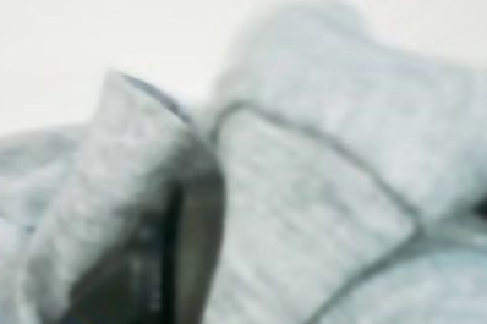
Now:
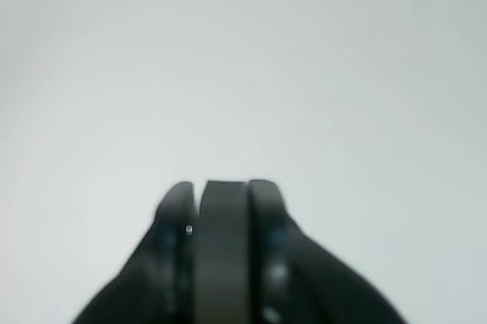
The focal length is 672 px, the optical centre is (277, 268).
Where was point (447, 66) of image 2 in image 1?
out of view
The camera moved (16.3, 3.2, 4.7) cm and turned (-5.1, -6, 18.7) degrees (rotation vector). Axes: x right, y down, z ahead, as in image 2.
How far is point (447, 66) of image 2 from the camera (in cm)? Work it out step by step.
In image 1: out of view, so can't triangulate
Depth ≈ 23.7 cm
